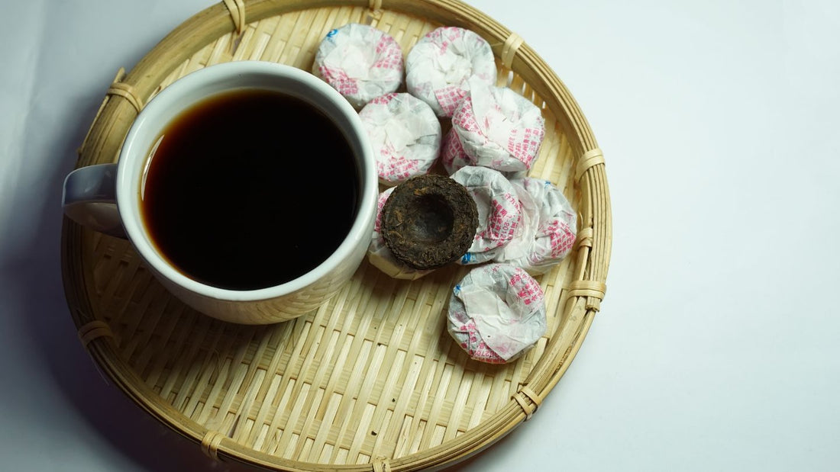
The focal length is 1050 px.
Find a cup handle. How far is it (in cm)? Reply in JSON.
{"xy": [93, 199], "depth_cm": 33.5}
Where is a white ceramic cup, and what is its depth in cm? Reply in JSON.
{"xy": [125, 177], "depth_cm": 33.2}
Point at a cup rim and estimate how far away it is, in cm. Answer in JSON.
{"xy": [140, 158], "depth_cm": 34.1}
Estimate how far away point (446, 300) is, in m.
0.401
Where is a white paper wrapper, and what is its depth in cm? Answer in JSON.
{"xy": [496, 313], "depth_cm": 39.3}
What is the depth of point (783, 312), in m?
0.476
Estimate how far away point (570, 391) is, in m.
0.455
